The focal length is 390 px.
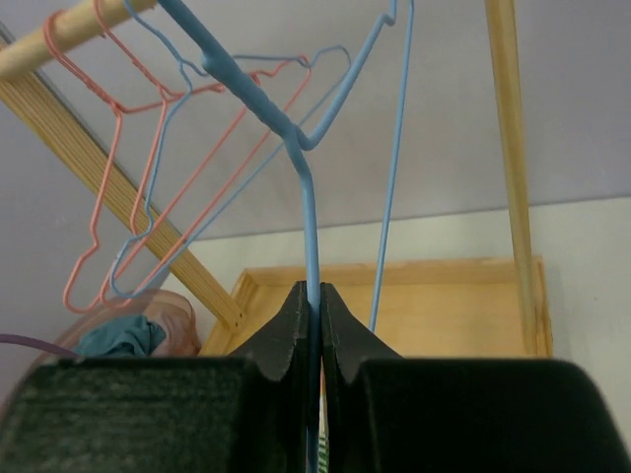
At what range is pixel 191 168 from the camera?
0.90 meters

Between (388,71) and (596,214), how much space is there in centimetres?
43.1

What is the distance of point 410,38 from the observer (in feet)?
1.85

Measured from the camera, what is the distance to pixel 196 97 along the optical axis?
2.458 ft

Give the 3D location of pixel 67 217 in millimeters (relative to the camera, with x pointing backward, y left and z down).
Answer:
(-856, 564, -53)

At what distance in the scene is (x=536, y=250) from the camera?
650 mm

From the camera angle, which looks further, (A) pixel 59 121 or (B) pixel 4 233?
(B) pixel 4 233

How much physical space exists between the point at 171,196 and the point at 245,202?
21.6 cm

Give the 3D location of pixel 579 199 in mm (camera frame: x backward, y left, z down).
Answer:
(-689, -468, -74)

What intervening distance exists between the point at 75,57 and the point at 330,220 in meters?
0.62

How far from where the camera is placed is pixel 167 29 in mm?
653

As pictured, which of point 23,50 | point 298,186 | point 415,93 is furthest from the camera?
point 298,186

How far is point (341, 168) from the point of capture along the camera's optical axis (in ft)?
2.57

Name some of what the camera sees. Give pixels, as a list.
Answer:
- blue hanger (307, 197)

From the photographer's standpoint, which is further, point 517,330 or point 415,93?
point 415,93

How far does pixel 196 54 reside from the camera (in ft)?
2.21

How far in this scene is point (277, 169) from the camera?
83.4 cm

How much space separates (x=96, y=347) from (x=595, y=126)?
90.4cm
